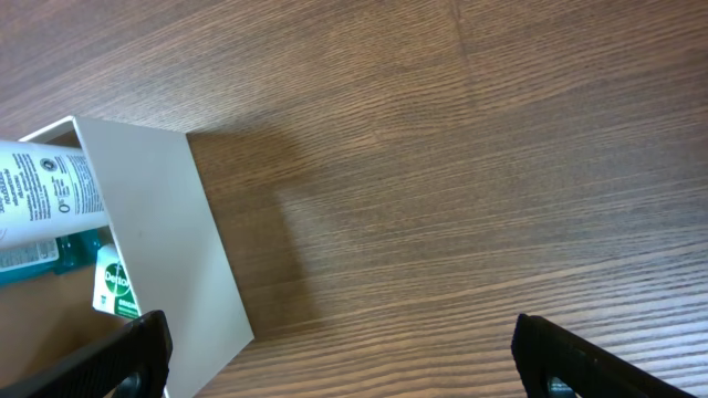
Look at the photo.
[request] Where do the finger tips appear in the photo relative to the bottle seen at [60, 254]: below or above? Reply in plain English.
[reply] The finger tips appear below the bottle seen at [60, 254] in the photo.
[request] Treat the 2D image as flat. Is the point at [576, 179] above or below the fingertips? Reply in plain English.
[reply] The point at [576, 179] appears above the fingertips in the 2D image.
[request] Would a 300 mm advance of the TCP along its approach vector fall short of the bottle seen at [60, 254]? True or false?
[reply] False
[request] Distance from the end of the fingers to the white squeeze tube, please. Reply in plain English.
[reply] About 198 mm.
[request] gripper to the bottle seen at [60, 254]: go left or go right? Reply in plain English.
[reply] Left, I think.
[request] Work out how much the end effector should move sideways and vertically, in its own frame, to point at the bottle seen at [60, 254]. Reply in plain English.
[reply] Move 240 mm to the left and 93 mm down.
